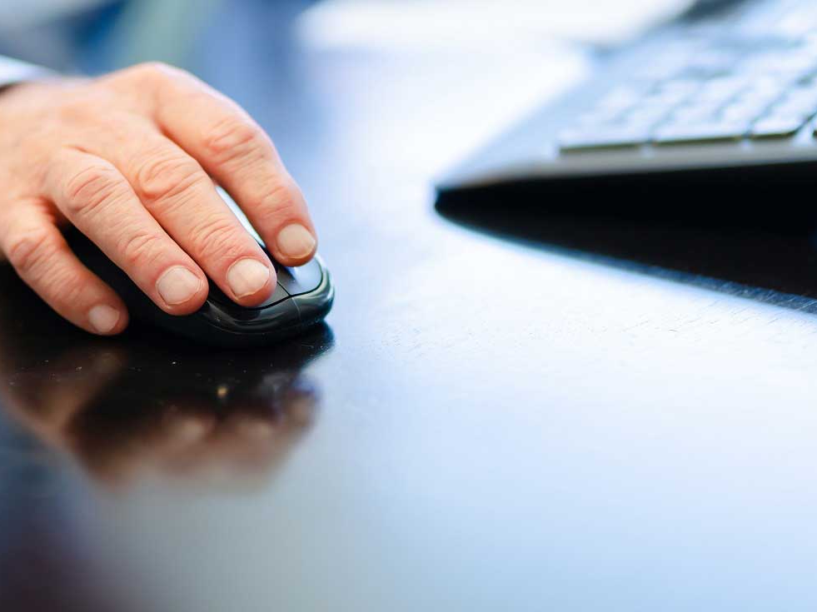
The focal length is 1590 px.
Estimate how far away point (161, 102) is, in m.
0.67
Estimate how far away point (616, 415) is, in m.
0.53
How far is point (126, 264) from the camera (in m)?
0.60
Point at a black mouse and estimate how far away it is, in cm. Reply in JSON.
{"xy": [223, 312], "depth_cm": 58.0}
